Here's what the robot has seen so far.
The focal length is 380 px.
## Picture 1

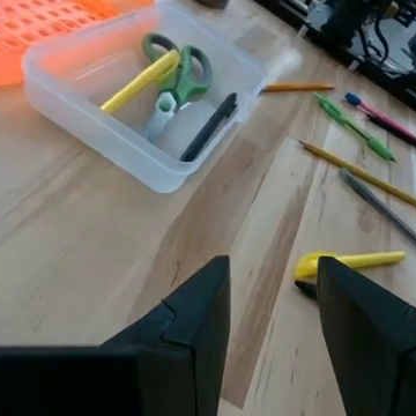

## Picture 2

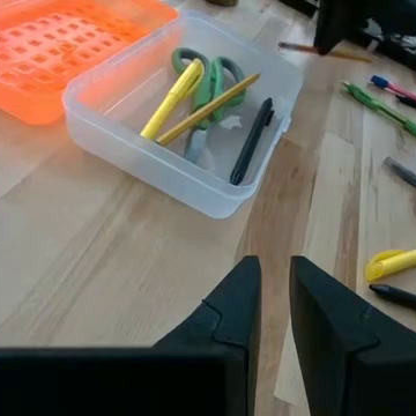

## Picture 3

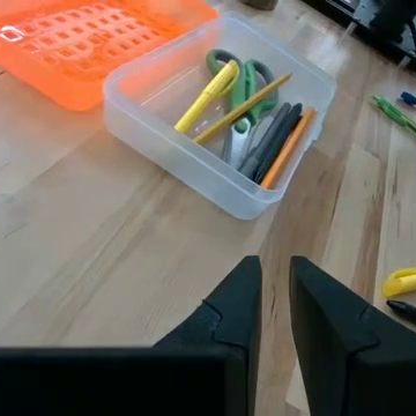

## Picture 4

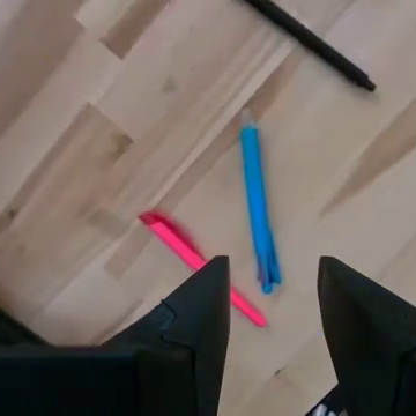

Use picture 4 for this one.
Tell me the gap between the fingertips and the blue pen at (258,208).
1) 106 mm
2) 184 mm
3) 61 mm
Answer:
2) 184 mm
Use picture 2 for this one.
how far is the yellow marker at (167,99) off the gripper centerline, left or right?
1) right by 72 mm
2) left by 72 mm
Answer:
2) left by 72 mm
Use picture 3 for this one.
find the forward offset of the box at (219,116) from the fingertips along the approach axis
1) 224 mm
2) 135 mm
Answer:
1) 224 mm
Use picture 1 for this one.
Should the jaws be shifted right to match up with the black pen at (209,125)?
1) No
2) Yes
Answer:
1) No
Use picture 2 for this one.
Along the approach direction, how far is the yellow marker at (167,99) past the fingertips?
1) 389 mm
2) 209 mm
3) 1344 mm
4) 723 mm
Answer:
2) 209 mm
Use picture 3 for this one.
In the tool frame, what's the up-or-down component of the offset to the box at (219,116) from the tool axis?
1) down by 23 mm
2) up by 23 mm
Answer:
2) up by 23 mm
